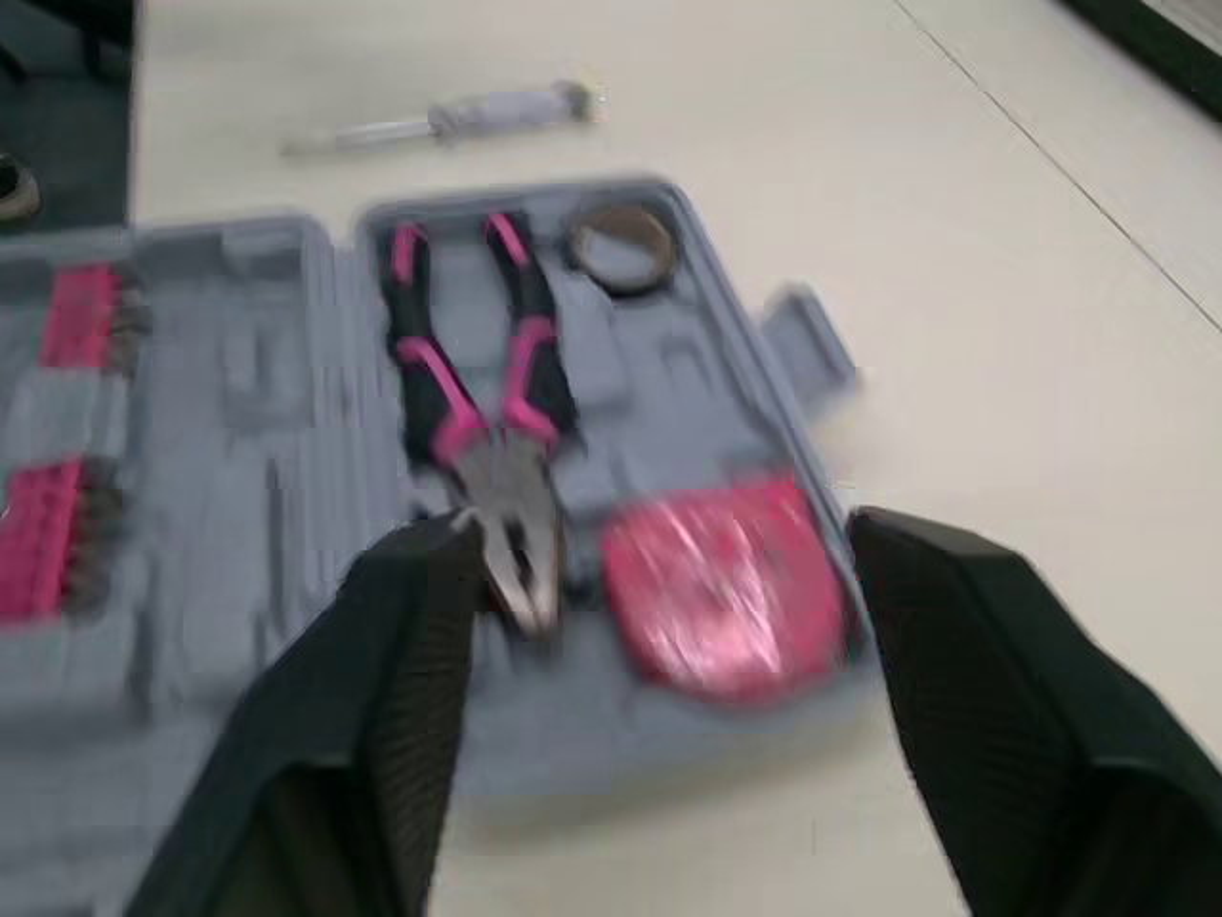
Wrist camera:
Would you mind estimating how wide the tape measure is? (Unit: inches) 2.2 inches
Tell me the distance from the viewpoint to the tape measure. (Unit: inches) 7.3 inches
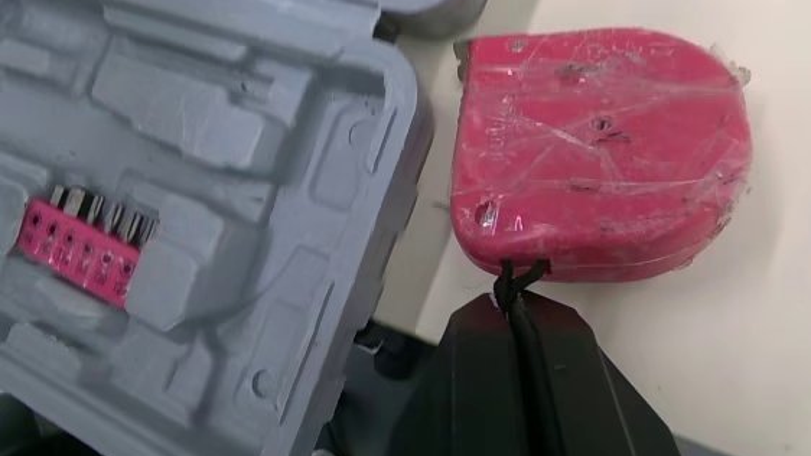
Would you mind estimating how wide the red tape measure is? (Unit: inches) 2.1 inches
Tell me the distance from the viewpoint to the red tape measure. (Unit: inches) 4.1 inches
